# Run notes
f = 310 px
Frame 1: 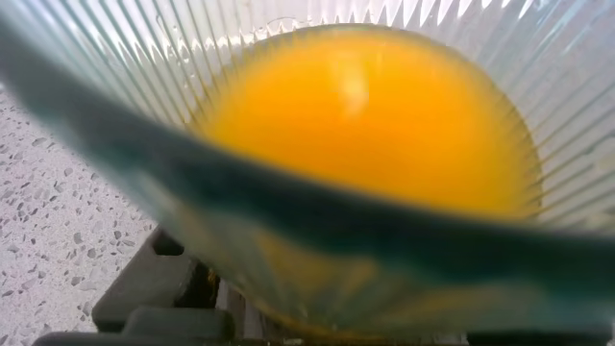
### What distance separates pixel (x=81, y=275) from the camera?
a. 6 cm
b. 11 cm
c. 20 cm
b. 11 cm

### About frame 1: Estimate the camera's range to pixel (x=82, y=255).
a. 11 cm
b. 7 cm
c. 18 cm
a. 11 cm

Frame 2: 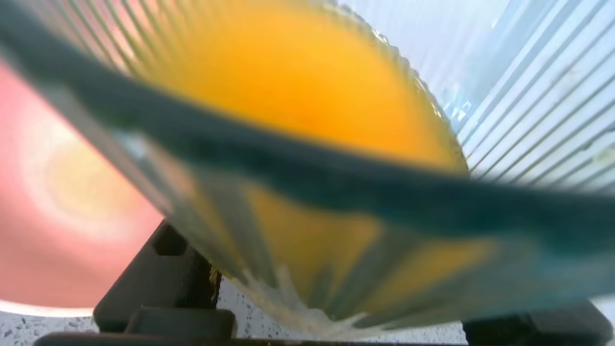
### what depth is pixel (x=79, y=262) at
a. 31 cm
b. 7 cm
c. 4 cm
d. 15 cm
d. 15 cm

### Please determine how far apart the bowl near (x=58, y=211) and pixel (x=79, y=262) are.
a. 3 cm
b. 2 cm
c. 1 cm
a. 3 cm

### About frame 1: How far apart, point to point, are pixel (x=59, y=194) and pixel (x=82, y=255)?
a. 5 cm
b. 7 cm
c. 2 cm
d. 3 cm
d. 3 cm

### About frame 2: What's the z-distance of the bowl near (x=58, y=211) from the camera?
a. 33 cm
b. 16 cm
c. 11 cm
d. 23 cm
b. 16 cm

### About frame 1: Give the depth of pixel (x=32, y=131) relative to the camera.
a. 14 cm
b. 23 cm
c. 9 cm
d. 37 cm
a. 14 cm

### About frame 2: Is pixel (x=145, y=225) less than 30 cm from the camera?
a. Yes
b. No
a. Yes

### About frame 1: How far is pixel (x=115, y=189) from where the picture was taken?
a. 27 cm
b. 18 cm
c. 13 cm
c. 13 cm

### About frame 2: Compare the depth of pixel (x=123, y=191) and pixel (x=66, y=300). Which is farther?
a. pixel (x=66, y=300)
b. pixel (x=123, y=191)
b. pixel (x=123, y=191)

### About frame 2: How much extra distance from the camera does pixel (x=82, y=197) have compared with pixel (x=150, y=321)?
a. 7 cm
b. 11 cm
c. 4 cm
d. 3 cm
b. 11 cm

